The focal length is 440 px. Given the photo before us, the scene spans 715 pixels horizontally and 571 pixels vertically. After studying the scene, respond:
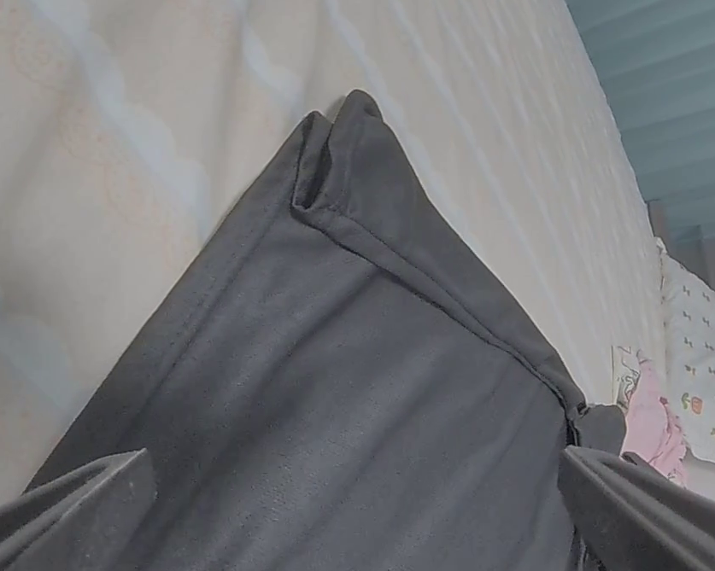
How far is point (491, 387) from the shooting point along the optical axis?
0.977 feet

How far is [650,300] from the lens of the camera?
103.0 centimetres

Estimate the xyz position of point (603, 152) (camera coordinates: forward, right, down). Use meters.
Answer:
(0.837, 0.522, -0.274)

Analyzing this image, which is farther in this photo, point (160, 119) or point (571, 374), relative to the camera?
point (571, 374)

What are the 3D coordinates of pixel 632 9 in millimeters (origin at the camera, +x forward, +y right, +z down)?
(1121, 896, -869)

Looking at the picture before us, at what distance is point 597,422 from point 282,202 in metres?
0.45

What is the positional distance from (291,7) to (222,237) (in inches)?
5.24

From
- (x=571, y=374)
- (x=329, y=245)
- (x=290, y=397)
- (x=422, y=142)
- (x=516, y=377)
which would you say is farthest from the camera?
(x=571, y=374)

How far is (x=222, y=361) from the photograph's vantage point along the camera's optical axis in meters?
0.15

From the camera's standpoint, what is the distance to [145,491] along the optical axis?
92mm

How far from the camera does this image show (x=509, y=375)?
32.4 cm

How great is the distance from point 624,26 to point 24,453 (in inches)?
66.88

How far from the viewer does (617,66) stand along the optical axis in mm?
1281

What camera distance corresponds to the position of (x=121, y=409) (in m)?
0.13

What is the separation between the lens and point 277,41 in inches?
7.53

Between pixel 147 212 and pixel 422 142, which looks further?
pixel 422 142

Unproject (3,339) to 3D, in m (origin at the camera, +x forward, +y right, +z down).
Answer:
(0.103, -0.098, 0.017)

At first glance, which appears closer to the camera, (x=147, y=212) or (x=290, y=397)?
(x=147, y=212)

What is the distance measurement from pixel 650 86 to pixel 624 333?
3.615 ft

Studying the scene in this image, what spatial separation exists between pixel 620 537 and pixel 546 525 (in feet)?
1.16

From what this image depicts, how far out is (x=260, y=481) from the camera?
157 mm

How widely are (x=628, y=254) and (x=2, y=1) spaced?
102.9 centimetres

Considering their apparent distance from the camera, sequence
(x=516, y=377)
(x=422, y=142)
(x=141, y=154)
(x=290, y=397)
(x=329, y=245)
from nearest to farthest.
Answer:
(x=141, y=154)
(x=290, y=397)
(x=329, y=245)
(x=422, y=142)
(x=516, y=377)
